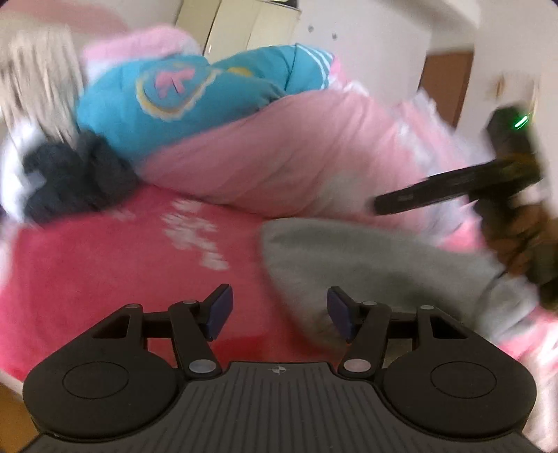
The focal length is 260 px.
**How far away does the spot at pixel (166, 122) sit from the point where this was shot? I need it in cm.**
It's about 32.0 cm away.

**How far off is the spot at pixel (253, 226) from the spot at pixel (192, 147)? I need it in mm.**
Just about 144 mm.

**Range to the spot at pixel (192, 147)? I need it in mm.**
It's 338 mm away.

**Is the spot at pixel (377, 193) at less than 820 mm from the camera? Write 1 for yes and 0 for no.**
1

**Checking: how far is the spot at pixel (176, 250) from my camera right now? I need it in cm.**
27.2 cm, roughly.

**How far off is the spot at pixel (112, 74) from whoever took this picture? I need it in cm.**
It's 37.2 cm away.

